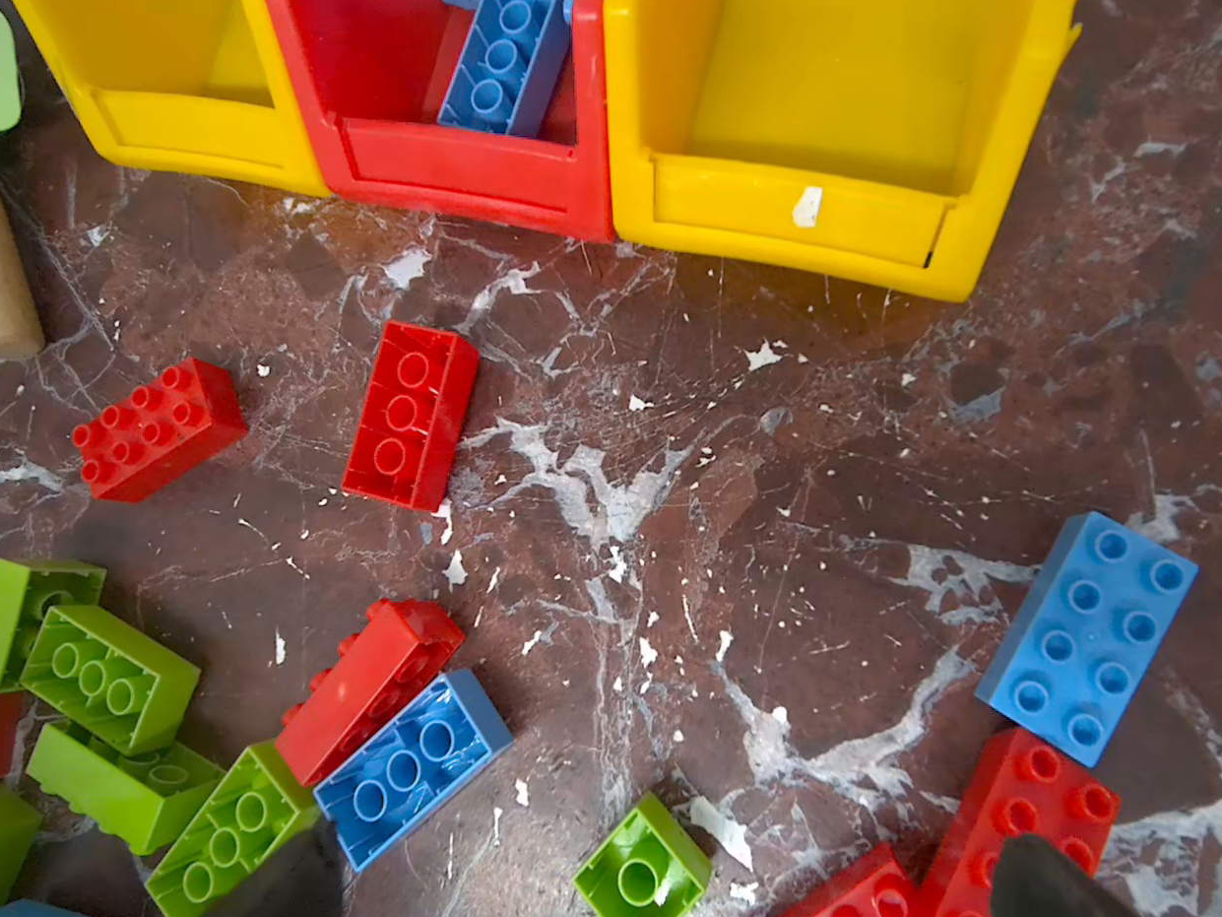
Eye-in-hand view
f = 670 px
Q: Which way should the wrist shift in the image, left or right, to go from hovering above the red lego located at <179, 423> to hovering above the blue lego located at <1111, 587>?
A: right
Q: To crop the red lego located at <179, 423> out of this picture while leaving the blue lego located at <1111, 587> in, which edge, right or left, should the crop come from?
A: left
Q: To set a sponge in the same half of the image as the part of the yellow bin located at <835, 32>, should the robot put it in the right or left half?
A: right
